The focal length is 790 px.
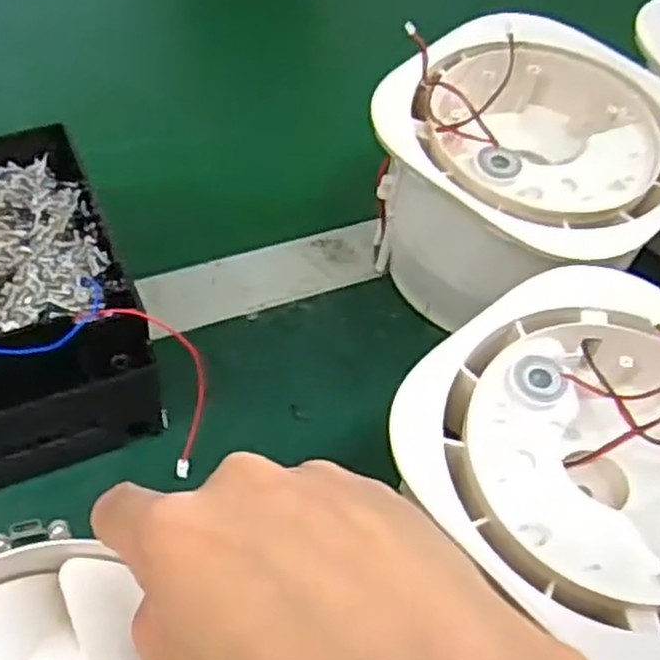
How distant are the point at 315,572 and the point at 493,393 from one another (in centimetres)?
13.4

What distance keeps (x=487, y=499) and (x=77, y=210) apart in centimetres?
22.1

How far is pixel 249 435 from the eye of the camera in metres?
0.37

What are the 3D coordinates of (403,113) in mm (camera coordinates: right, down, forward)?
(33, -98, 370)

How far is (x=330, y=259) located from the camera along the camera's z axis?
44.1 centimetres

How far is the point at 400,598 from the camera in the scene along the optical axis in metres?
0.16

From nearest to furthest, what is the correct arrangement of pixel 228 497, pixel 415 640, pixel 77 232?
pixel 415 640
pixel 228 497
pixel 77 232

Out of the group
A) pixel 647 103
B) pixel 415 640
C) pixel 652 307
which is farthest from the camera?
pixel 647 103

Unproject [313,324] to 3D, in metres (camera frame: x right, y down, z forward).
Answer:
(-0.009, -0.003, 0.413)

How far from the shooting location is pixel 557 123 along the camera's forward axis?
419mm

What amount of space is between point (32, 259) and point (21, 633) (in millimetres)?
161

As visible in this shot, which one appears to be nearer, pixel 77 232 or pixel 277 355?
pixel 77 232

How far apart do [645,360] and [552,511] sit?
8.2 centimetres

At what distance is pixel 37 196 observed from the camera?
364 mm

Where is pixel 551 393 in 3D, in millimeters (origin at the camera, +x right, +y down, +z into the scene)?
(79, 23, 287)

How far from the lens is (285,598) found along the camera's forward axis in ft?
0.54

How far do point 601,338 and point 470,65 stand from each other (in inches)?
6.33

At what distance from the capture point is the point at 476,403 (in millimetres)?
281

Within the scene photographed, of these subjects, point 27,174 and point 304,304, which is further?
point 304,304

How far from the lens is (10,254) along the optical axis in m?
0.33

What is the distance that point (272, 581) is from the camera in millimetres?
166

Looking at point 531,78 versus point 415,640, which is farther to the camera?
point 531,78
